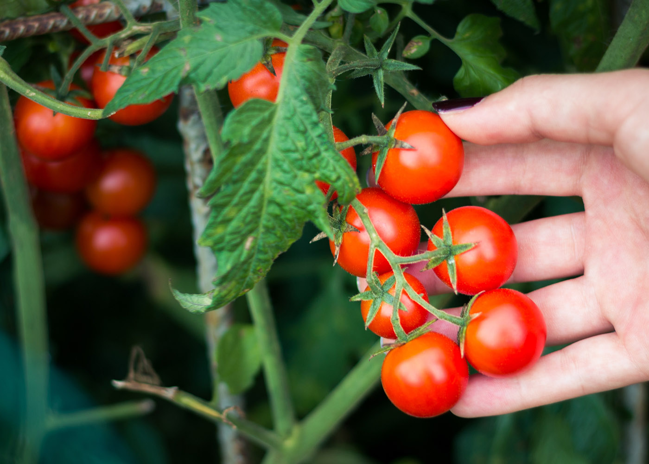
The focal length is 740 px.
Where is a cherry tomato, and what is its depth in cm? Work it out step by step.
Pixel: (421, 160)
Opposite edges: (405, 202), (438, 115)
Apparent size = √((438 − 405)² + (202 − 115)²) = 93 px
Physical size ≈ 2.9 cm
Distance from the camera = focal length × physical size ÷ apparent size = 740 × 2.9 ÷ 93 = 23.1 cm
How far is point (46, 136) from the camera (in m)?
0.265
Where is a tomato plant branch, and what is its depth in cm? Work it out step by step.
Pixel: (205, 410)
Opposite edges: (113, 380), (280, 441)
Apparent size = √((280 − 113)² + (441 − 380)²) = 178 px
Physical size ≈ 6.5 cm
Distance from the camera = focal length × physical size ÷ apparent size = 740 × 6.5 ÷ 178 = 27.0 cm
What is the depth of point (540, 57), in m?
0.339
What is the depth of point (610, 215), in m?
0.275
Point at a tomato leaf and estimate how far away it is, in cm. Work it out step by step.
Pixel: (272, 177)
Opposite edges: (215, 308), (319, 53)
Apparent size = √((319 − 215)² + (308 − 53)²) = 275 px
Physical size ≈ 7.5 cm
Distance from the camera = focal length × physical size ÷ apparent size = 740 × 7.5 ÷ 275 = 20.2 cm
